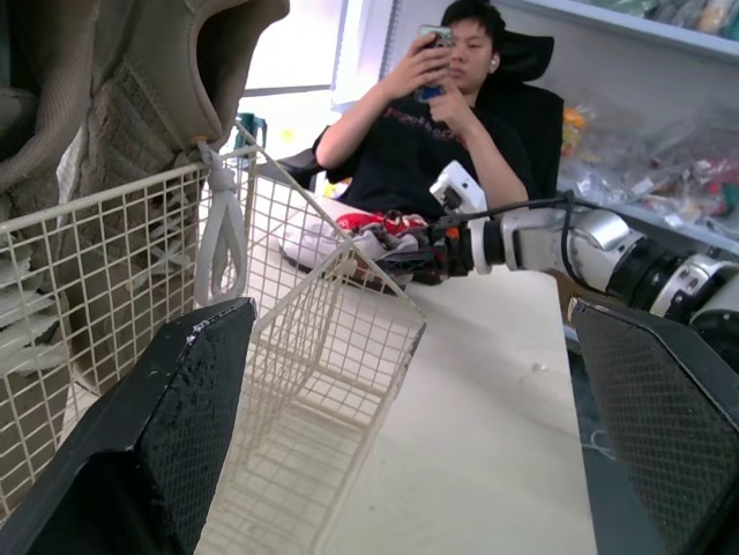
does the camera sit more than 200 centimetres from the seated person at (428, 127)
no

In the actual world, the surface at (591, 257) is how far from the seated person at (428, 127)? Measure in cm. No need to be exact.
78 centimetres

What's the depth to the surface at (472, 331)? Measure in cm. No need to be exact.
51 centimetres

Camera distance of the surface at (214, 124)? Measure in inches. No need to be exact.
9 inches

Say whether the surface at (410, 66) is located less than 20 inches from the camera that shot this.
no

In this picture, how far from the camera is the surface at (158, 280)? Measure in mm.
247 millimetres

